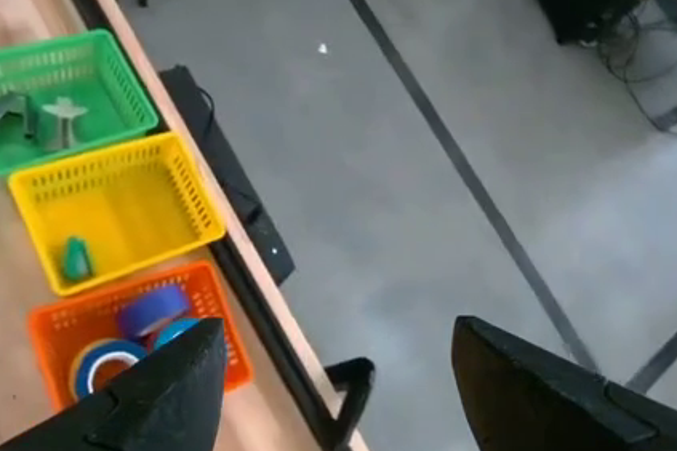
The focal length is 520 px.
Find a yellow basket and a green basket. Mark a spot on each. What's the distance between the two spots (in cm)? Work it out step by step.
Yellow basket: pixel (119, 197), depth ≈ 50.6 cm
Green basket: pixel (72, 66), depth ≈ 51.5 cm
Difference in the image plane ≈ 14.1 cm
Depth difference = 51.5 - 50.6 = 0.9 cm
Straight-line distance = √(difference in the image plane² + depth difference²) = √(14.1² + 0.9²) = 14.1 cm
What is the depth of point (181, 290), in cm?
44.9
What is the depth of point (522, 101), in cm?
216.6
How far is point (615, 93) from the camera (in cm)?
243.8
